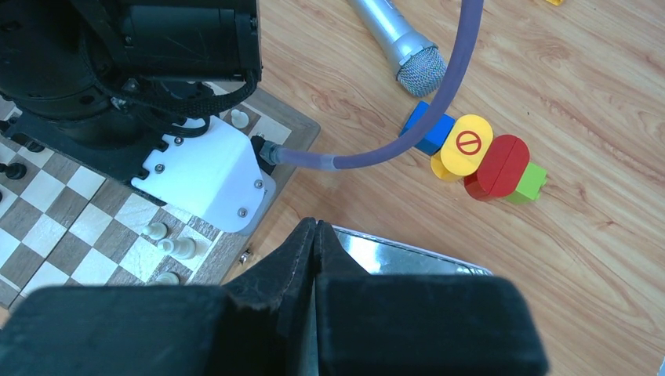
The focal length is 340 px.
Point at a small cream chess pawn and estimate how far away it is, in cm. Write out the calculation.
Location: (179, 248)
Edge pixels: (158, 248), (195, 248)
Size in pixels = 195 − 158 = 37 px
True size ≈ 3.0 cm
Distance from the camera = focal length × true size ÷ size in pixels = 340 × 3.0 ÷ 37 = 27.6 cm
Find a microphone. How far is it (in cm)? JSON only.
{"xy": [416, 62], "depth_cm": 31.5}
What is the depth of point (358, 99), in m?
0.36
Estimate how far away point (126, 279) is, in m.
0.30
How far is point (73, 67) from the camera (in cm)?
13.4
